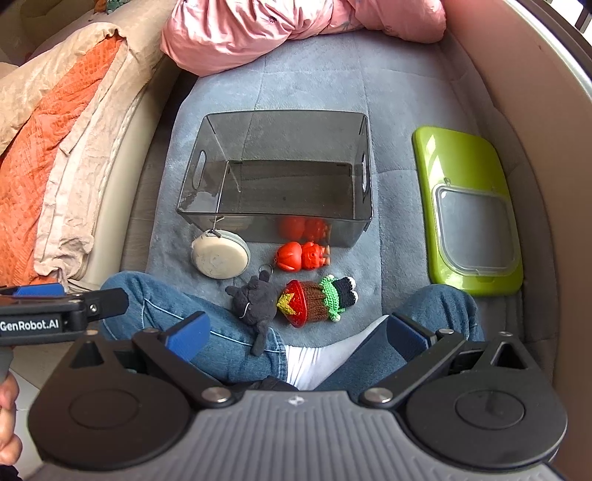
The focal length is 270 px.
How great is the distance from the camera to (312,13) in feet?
1.758

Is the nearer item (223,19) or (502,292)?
(502,292)

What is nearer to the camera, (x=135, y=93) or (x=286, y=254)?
(x=286, y=254)

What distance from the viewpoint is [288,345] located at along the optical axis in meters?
0.469

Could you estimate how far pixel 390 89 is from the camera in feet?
1.964

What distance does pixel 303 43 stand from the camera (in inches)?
27.27

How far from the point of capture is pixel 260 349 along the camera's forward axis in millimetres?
431

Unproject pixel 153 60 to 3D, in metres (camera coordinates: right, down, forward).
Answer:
(-0.576, -0.758, 0.803)

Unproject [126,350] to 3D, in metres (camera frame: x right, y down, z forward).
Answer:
(-0.055, 0.032, 0.072)

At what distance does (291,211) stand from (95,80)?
0.756m

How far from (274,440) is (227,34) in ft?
2.621

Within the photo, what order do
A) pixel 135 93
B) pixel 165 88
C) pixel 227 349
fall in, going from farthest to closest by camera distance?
pixel 165 88
pixel 135 93
pixel 227 349

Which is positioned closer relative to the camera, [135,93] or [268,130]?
[268,130]

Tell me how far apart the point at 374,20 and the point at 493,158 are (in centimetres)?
54.6

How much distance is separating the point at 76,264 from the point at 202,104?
22.40 inches

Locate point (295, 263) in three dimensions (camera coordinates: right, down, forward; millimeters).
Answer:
(-4, 24, 477)

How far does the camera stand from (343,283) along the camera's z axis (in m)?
0.467

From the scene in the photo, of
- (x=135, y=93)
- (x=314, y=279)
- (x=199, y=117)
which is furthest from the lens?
(x=135, y=93)

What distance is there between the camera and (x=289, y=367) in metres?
0.441

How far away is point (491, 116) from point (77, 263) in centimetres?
116.2

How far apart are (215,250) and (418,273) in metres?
0.356

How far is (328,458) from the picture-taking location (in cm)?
3.8

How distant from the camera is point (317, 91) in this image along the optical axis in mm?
623
